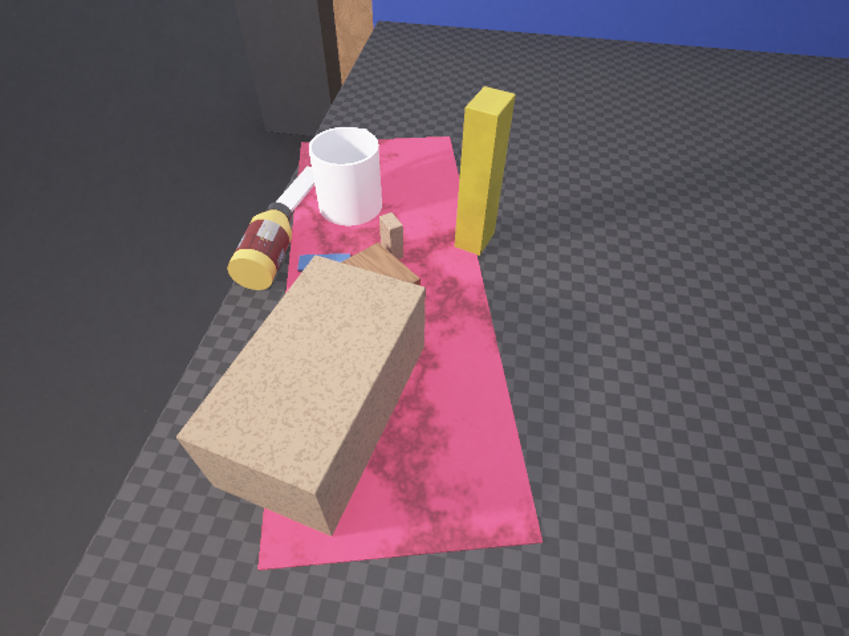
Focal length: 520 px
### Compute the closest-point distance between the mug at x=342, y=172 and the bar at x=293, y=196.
~2.4 centimeters

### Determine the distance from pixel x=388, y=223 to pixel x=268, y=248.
~13.5 centimeters

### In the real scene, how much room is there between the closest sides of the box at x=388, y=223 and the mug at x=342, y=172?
~5.5 centimeters

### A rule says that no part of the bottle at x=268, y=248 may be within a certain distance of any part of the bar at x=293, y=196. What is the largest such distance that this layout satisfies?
~3.0 centimeters

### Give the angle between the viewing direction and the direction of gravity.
~40 deg

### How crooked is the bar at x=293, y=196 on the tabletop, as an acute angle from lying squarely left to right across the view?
~70 deg

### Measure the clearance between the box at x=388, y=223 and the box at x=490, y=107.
~6.5 centimeters

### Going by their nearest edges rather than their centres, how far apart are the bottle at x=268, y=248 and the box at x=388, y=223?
~10.6 centimeters

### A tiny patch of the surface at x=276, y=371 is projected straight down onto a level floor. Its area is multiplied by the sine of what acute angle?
~90 deg

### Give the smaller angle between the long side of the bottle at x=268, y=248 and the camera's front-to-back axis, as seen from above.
~6 deg

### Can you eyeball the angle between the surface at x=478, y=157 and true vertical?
~0 deg

